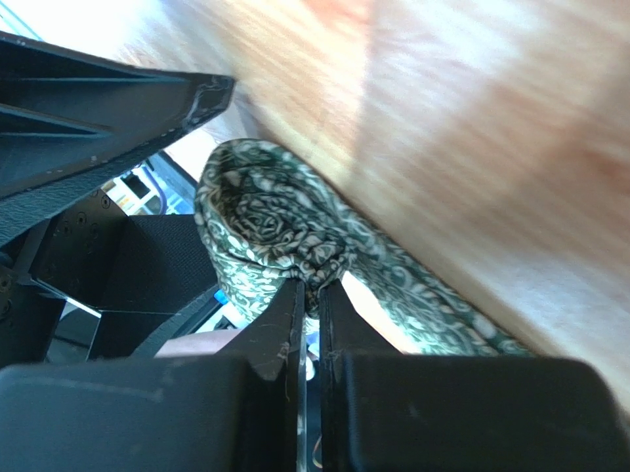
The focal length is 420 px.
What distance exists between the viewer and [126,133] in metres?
0.116

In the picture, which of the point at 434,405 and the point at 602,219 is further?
the point at 602,219

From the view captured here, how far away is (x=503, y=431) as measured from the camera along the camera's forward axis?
0.100 ft

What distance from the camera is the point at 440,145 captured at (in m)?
0.075

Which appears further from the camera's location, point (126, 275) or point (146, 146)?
point (126, 275)

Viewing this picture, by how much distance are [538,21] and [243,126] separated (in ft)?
0.398

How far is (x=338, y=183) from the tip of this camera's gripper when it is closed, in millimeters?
40

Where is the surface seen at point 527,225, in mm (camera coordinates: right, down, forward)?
(37, -2, 73)

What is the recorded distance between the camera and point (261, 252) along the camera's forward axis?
0.431 feet

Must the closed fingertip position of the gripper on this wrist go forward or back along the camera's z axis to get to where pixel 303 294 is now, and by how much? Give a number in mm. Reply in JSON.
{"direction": "back", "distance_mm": 28}

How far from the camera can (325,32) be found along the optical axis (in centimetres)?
7.6

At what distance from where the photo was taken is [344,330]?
0.092 meters

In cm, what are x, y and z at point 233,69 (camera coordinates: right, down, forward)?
(-2.3, -4.8, 12.1)

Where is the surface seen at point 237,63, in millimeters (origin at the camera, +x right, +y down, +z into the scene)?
(-21, -48, 116)

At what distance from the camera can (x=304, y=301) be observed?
4.48 inches

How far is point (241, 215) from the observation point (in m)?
0.136

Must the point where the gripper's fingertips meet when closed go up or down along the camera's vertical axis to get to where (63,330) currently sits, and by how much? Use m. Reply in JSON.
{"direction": "down", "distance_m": 0.026}

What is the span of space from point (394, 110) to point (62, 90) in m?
0.106

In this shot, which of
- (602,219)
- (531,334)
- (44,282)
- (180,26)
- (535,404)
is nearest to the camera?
(535,404)

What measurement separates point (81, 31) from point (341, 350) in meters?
0.273

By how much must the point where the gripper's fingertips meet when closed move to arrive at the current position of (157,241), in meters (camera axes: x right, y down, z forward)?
(-0.077, -0.014, 0.056)

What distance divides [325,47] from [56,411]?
72 millimetres

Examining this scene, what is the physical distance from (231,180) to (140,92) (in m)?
0.037

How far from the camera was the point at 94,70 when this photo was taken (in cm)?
12.6

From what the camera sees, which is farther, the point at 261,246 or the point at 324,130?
the point at 261,246

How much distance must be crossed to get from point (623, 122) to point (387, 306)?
0.107 m

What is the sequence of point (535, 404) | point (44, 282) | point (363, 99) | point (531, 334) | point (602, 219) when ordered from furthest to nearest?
1. point (44, 282)
2. point (531, 334)
3. point (363, 99)
4. point (602, 219)
5. point (535, 404)
